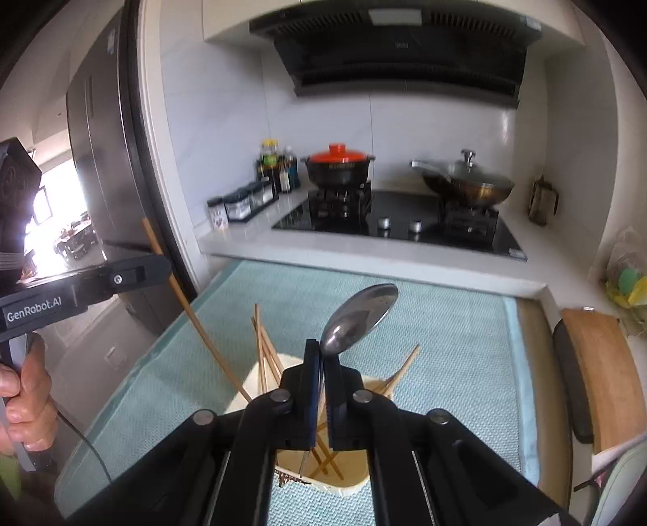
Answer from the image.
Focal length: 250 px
Does the gap between the lens and the metal spoon seen at (360, 318) exceed 10 inches?
No

Which is closer to where the photo was taken from, pixel (441, 187) or pixel (463, 118)?
Pixel (441, 187)

What's the camera's distance to pixel (461, 443), in inches?
2 inches

Tell me the distance from the viewpoint to pixel (299, 282). (Unit: inches)
24 inches

Estimate how far from the lens pixel (322, 476) is. (Unit: inches)
10 inches

Depth of pixel (212, 285) from the viewer, in inches?
25 inches

What's the distance from my viewpoint to pixel (131, 179), in inches?
25 inches

